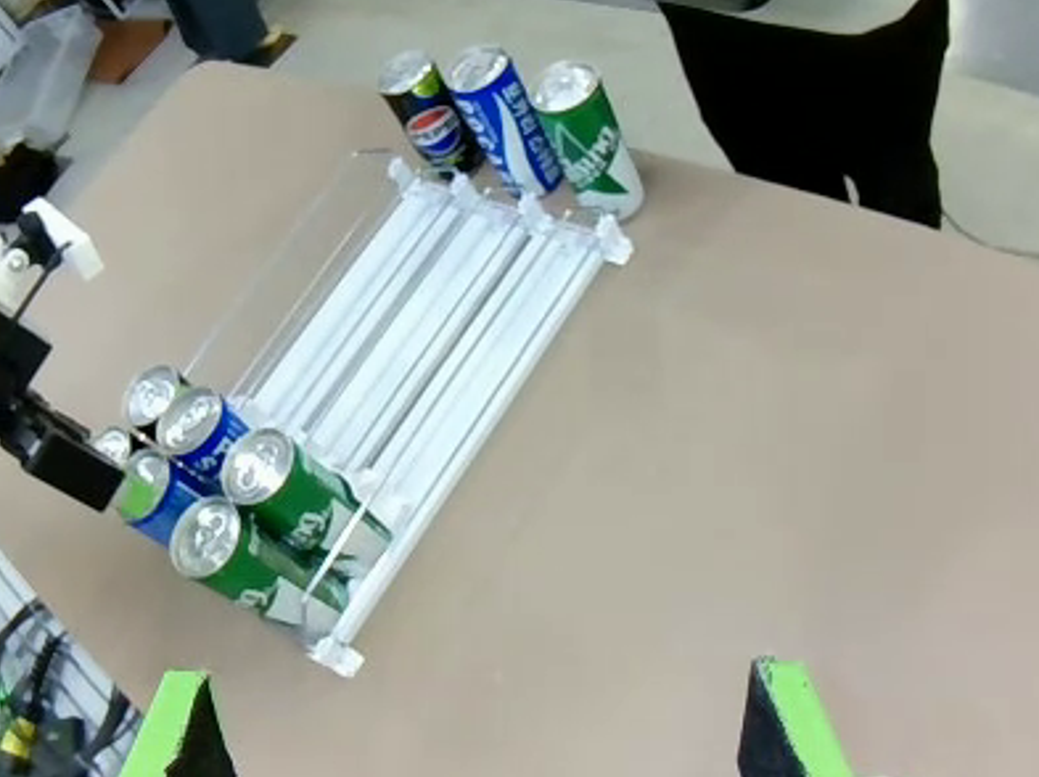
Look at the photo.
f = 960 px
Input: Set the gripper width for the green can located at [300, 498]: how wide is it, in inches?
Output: 2.1 inches.
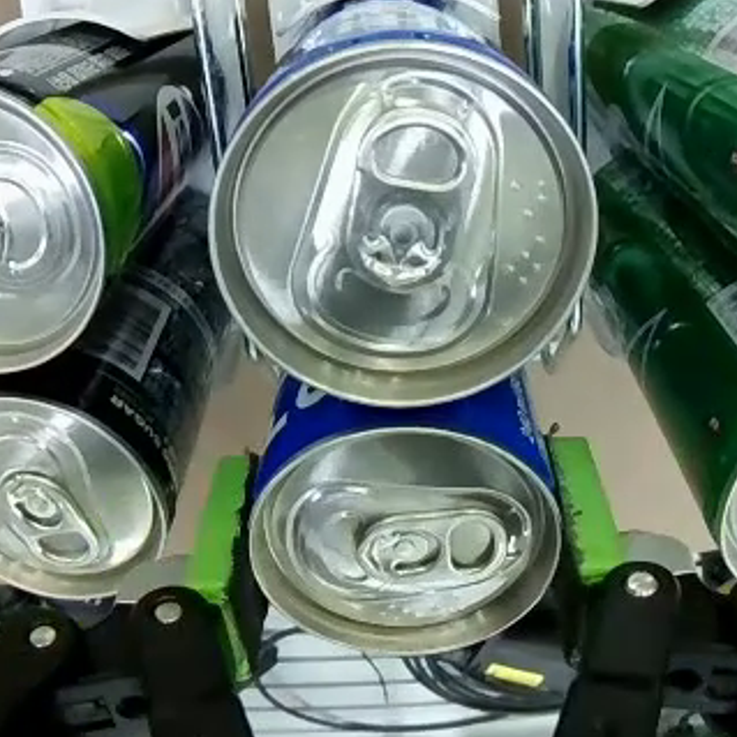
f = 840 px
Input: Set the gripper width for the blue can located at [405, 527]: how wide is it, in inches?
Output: 1.8 inches.
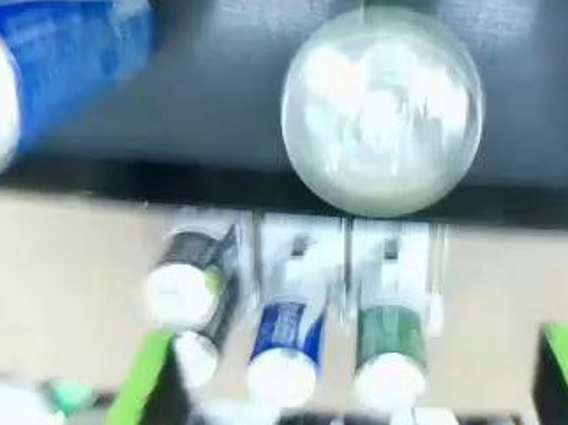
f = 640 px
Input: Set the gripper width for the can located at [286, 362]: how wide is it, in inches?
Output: 1.7 inches.
